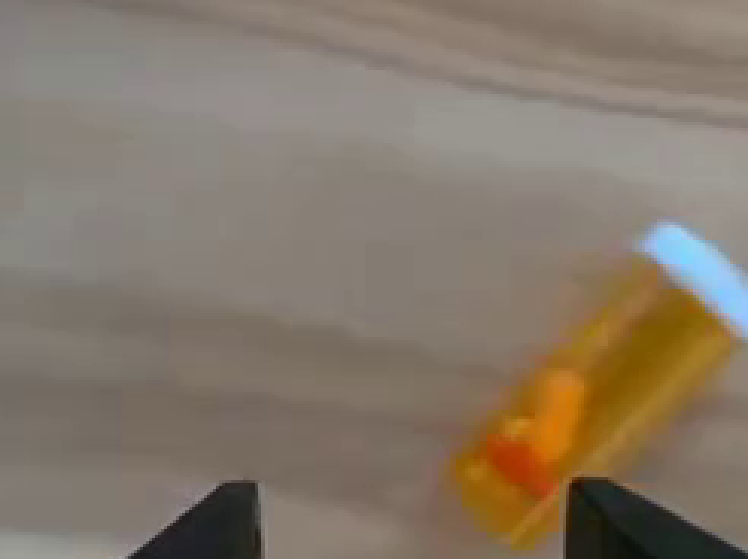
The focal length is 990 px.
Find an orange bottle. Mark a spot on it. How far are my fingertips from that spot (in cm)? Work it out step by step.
Where the fingertips would meet: pixel (431, 518), depth ≈ 10.9 cm
Orange bottle: pixel (606, 387), depth ≈ 19.4 cm
Forward = object depth − fingertip depth = 19.4 − 10.9 = 8.5 cm
Right of the fingertips ≈ 4.3 cm
Down from the fingertips ≈ -1.1 cm
Straight-line distance = √(forward² + right² + down²) = √(8.5² + 4.3² + (-1.1)²) = 9.6 cm
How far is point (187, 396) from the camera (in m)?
0.197
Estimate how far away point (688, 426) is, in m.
0.199
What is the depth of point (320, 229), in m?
0.191
